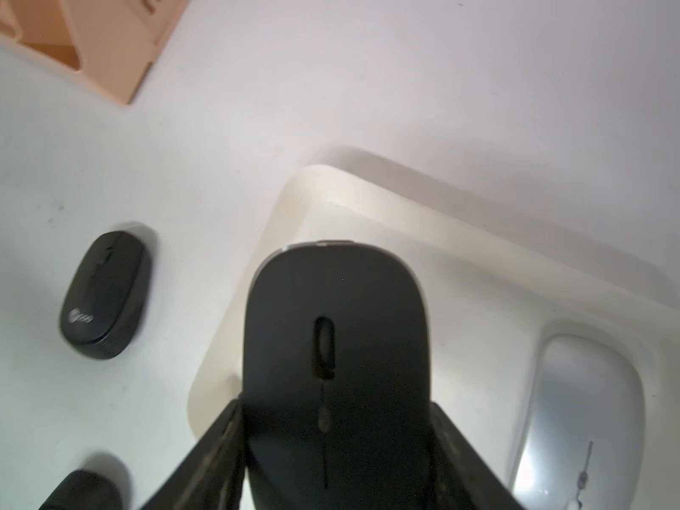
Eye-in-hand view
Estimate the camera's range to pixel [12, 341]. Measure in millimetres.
Around 249 millimetres.

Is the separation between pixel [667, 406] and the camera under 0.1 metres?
No.

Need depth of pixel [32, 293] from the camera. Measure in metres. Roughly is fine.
Around 0.25 metres.

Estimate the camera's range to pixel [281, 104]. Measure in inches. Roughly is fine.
Around 10 inches.

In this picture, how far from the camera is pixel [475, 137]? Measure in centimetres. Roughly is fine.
Around 22 centimetres.

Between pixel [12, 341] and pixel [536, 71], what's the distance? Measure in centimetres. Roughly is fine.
Around 50 centimetres.

